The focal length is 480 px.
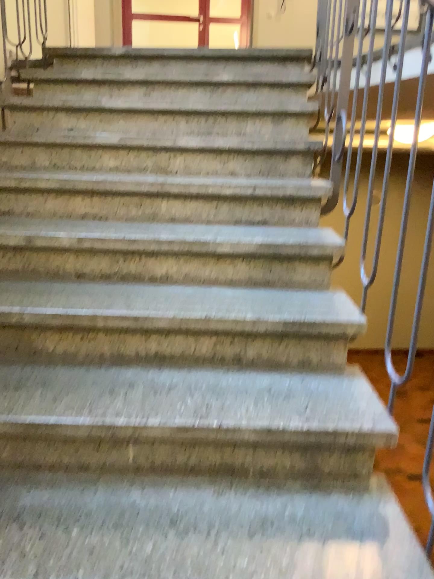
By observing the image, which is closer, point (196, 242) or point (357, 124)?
point (357, 124)

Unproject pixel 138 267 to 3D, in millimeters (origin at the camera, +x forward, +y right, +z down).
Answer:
(1661, -270, -56)

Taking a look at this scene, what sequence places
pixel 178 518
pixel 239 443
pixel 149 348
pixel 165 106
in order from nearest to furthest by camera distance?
pixel 178 518 < pixel 239 443 < pixel 149 348 < pixel 165 106

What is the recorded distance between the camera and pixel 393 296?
123cm

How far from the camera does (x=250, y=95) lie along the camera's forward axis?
100.0 inches

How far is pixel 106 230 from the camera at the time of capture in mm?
1843

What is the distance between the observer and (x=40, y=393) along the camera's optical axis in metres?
1.28

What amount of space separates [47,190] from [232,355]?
122cm

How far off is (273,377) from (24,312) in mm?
779

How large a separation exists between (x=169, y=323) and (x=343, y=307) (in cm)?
56

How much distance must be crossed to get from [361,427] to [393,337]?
23 centimetres

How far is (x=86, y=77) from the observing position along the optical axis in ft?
9.00

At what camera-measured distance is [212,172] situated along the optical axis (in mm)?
2182

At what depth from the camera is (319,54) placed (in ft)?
7.08

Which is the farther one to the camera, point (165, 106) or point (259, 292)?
point (165, 106)

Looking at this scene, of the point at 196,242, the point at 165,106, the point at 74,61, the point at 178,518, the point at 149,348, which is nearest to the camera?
the point at 178,518

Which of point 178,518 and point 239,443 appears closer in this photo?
point 178,518

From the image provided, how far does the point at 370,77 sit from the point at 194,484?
1.29 meters

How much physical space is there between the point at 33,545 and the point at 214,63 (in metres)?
2.40

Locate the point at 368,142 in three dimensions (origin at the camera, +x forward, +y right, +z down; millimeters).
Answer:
(1538, 488, -450)

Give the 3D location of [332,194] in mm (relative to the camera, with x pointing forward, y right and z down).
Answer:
(1745, 422, -322)

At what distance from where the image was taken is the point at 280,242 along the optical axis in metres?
1.71

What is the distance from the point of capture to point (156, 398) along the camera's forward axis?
1271 millimetres
